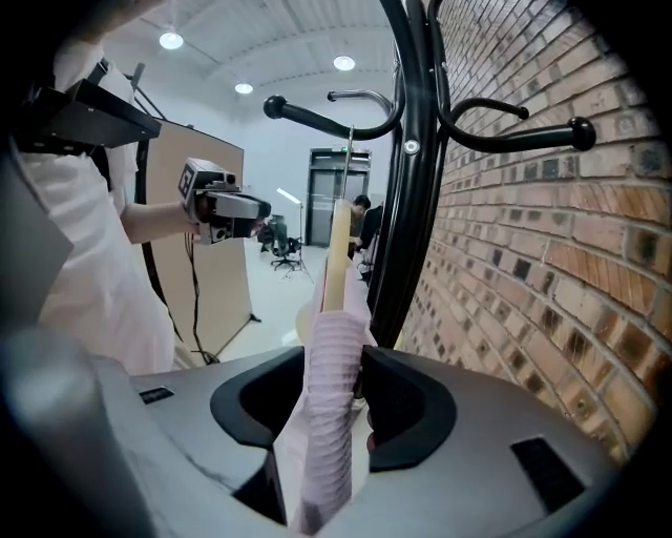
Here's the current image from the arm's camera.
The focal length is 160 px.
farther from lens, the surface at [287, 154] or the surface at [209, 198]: The surface at [287, 154].
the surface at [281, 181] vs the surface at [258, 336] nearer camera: The surface at [258, 336].
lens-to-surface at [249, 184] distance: 9.1 feet.
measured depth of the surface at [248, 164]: 8.6 feet.
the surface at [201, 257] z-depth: 2.6 feet.
